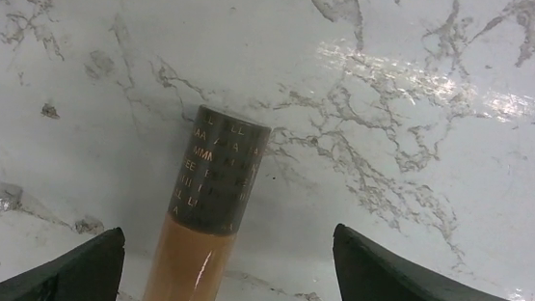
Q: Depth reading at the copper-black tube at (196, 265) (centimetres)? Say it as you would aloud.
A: Fifteen centimetres
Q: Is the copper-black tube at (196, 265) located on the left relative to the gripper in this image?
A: Yes
